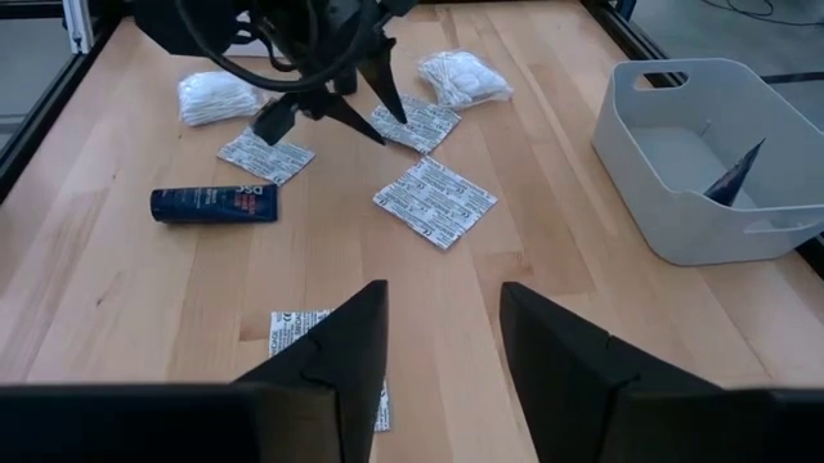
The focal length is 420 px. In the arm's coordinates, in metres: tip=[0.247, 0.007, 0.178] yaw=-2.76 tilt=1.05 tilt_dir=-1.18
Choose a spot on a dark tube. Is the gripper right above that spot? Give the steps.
Dark tube: pixel (214, 203)
Spot straight below the gripper: (426, 461)
Offset right in the image ≈ -0.183 m
Offset up in the image ≈ 0.195 m
Image right, in the arm's axes = (cos(yaw), sin(yaw)) = (cos(-2.76), sin(-2.76)) = (-0.928, -0.372)
Image up, in the arm's axes = (-sin(yaw), cos(yaw)) = (0.372, -0.928)
Move = offset right * image right + offset up * image up = -0.183 * (-0.928, -0.372) + 0.195 * (0.372, -0.928) = (0.242, -0.113) m
Goal = tip + move = (0.247, 0.007) + (0.242, -0.113) = (0.489, -0.106) m
Distance to move = sqrt(0.242^2 + (-0.113)^2) = 0.267 m
Lined up (within 0.02 m)? 0.267 >= 0.02, so no
